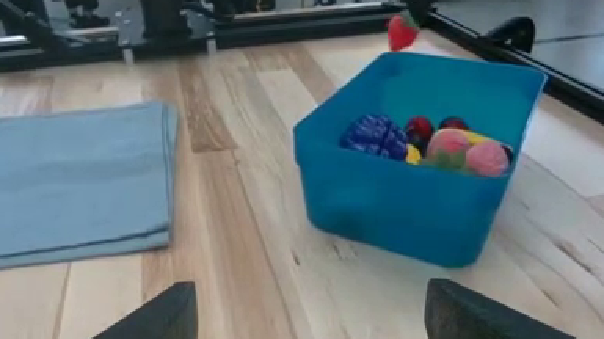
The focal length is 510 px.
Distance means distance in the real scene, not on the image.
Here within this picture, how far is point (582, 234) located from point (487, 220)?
93 millimetres

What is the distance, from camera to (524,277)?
0.30 meters

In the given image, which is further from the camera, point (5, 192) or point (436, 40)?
point (436, 40)

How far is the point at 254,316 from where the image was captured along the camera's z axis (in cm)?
27.0

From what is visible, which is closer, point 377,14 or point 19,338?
point 19,338

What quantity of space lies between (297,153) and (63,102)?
13.21 inches

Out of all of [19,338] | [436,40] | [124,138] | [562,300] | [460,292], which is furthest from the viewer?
[436,40]

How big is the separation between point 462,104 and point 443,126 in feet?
0.09

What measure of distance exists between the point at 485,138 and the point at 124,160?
0.906 ft

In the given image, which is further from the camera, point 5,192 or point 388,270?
point 5,192

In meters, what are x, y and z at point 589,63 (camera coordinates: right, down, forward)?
(1.677, -0.613, 3.157)

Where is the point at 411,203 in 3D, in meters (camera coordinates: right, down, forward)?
(0.061, 0.019, 0.289)

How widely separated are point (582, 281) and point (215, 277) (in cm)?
21.2

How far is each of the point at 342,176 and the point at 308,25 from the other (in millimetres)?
462

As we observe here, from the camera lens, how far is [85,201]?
1.178ft

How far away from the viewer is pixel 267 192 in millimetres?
380

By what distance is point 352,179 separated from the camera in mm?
301

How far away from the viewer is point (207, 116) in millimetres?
496

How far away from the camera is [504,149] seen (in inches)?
13.73

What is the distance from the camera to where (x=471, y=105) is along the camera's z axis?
406mm

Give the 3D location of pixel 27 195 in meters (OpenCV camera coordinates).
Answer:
(-0.207, 0.019, 0.367)

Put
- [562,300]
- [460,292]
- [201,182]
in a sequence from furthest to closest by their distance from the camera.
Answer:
[201,182], [562,300], [460,292]

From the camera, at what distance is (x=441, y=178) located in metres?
0.27
